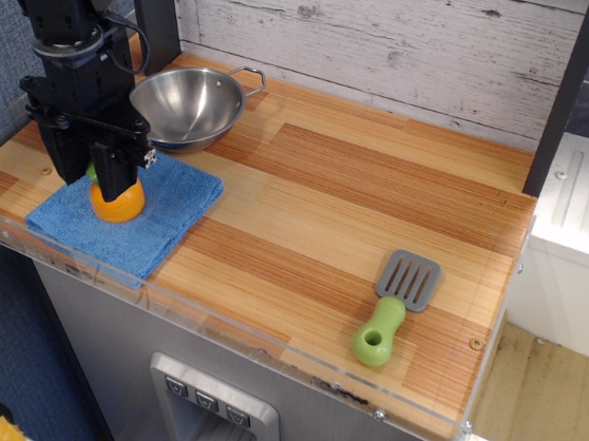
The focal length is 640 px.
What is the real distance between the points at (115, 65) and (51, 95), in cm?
4.8
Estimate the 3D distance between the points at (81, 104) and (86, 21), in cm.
5.0
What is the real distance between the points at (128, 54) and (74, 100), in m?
0.045
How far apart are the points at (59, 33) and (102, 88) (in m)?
0.045
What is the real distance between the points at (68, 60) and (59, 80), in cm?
2.5
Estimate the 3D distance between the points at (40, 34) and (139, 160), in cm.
9.1
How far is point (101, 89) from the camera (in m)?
0.388
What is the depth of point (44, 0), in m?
0.341
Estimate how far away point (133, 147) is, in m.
0.393
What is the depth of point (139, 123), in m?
0.381
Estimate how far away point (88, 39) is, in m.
0.363
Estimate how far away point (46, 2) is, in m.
0.342
